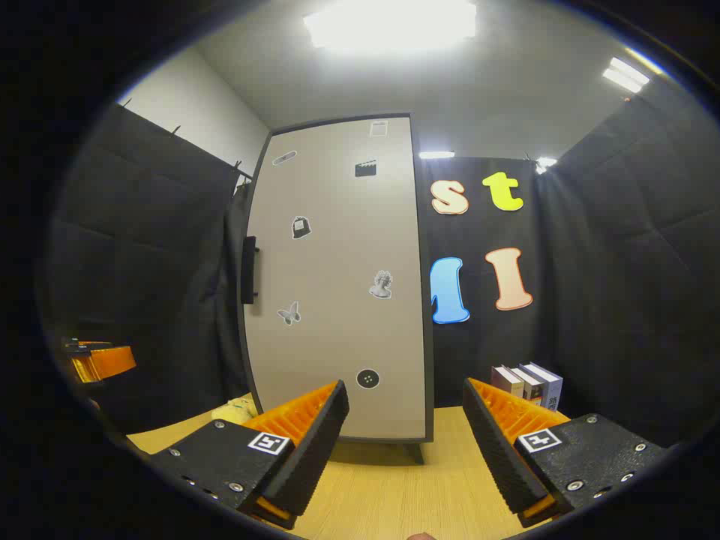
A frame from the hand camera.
Guess how far the surface at x=450, y=334 is from the lens.
A. 324 mm B. 823 mm C. 204 mm D. 516 mm
=> B
From this vantage point, how far off is the surface at x=212, y=371?
A. 896 mm B. 2055 mm C. 1357 mm
=> A
Depth-wise, which is further back, the surface at x=589, y=265 or the surface at x=343, y=117?
A. the surface at x=343, y=117 B. the surface at x=589, y=265
=> B
How much extra depth does the surface at x=493, y=102 have over the surface at x=443, y=313?
A. 1669 mm B. 347 mm C. 988 mm D. 585 mm
=> D
What's the depth of the surface at x=596, y=313 in this frame?
A. 1028 mm B. 2021 mm C. 3975 mm D. 523 mm
=> D
From the surface at x=212, y=371, how far is the surface at x=443, y=313?
A. 1103 mm B. 2225 mm
=> A
